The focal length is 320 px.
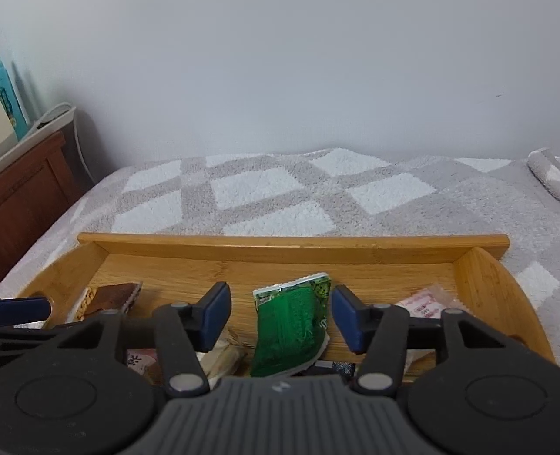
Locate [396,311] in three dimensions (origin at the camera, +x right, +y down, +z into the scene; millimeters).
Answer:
(35, 26, 92)

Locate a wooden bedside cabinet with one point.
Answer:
(3, 199)

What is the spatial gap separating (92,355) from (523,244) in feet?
0.96

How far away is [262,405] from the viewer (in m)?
0.05

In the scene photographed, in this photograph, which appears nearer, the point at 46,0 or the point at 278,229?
the point at 278,229

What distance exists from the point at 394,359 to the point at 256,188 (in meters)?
0.31

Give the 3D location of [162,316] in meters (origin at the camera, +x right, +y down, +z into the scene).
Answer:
(-0.035, 0.027, 0.090)

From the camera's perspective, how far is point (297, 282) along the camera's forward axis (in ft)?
0.66

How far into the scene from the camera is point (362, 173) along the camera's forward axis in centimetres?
36.1

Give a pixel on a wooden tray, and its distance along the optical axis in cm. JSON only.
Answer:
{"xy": [286, 243], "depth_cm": 23.0}

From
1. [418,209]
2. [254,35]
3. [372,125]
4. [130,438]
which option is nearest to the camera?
[130,438]

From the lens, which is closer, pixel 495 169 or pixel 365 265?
pixel 365 265

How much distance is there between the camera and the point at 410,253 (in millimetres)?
207

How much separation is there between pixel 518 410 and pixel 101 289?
26.4cm

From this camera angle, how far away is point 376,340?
76 mm

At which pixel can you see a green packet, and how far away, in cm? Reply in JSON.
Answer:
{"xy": [290, 326], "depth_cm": 17.0}

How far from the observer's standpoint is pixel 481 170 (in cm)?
33.1

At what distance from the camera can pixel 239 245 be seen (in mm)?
238

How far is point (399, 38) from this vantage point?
0.32 metres

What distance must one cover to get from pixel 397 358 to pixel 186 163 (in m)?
0.46

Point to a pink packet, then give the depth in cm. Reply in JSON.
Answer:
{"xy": [425, 304], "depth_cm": 16.4}
